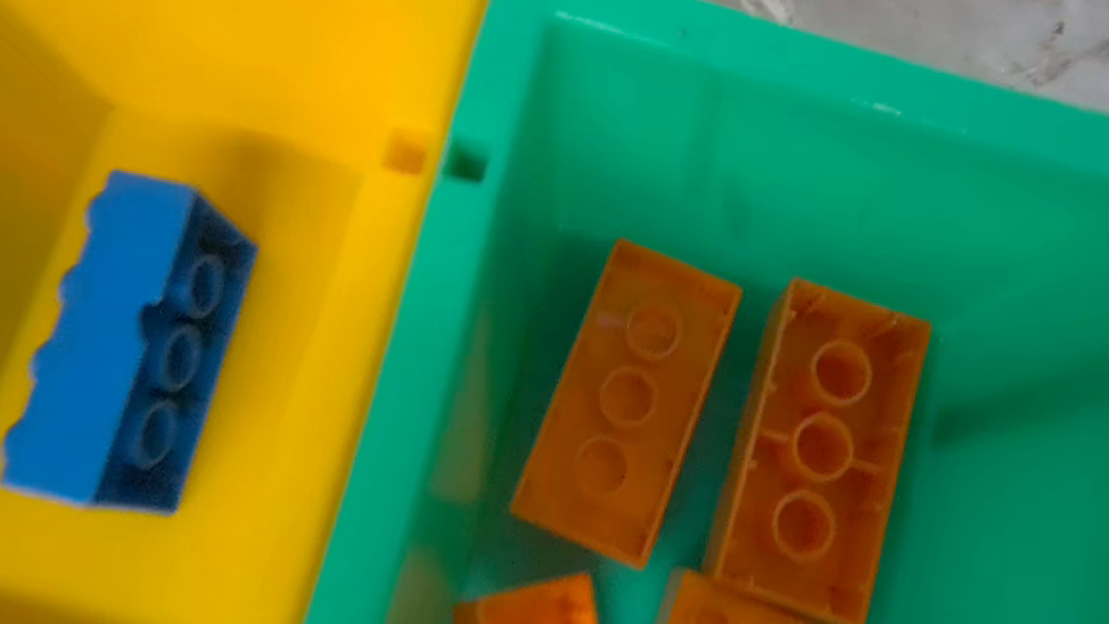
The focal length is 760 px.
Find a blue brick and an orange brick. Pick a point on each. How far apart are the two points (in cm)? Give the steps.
Blue brick: at (99, 446), depth ~ 15.2 cm
Orange brick: at (805, 503), depth ~ 16.0 cm
Difference across the image ~ 14.3 cm
Depth difference = 16.0 - 15.2 = 0.8 cm
Total distance = sqrt(difference across the image**2 + depth difference**2) = sqrt(14.3**2 + 0.8**2) = 14.3 cm
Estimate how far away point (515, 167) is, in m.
0.122
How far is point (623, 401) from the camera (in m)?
0.172
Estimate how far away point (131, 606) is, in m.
0.176
